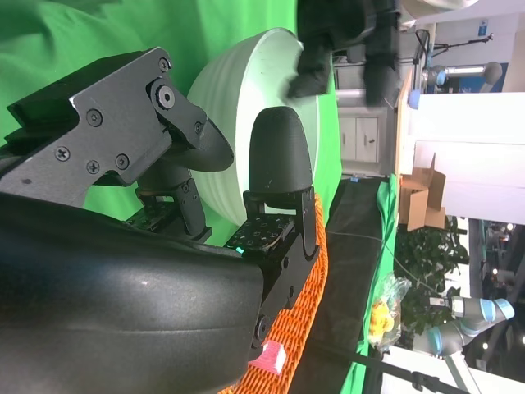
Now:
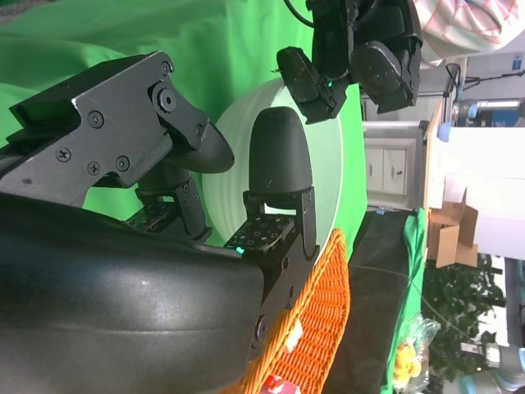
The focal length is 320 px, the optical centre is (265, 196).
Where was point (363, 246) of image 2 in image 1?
[339, 213]
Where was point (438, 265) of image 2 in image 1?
[409, 229]
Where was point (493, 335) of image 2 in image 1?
[458, 290]
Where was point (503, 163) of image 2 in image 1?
[468, 129]
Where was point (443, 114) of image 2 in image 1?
[413, 81]
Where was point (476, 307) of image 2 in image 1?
[443, 266]
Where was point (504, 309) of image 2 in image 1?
[468, 266]
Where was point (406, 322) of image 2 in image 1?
[380, 282]
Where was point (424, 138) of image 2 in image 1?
[395, 106]
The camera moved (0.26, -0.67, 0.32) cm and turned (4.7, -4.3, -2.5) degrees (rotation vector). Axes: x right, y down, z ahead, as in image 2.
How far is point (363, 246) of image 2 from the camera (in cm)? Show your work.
Match in image 1: (339, 213)
Lens distortion: small
Corrected for the turn = (339, 213) rotated by (-4.7, 4.3, 2.5) degrees = (364, 244)
Shift in y = 244 - 246 = -2 px, too small to triangulate
Depth ≈ 127.8 cm
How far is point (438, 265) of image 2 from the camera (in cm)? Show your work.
Match in image 1: (409, 229)
Lens distortion: small
Corrected for the turn = (409, 229) rotated by (-4.7, 4.3, 2.5) degrees = (439, 265)
Shift in x = 439 - 438 = 1 px, too small to triangulate
Depth ≈ 239.6 cm
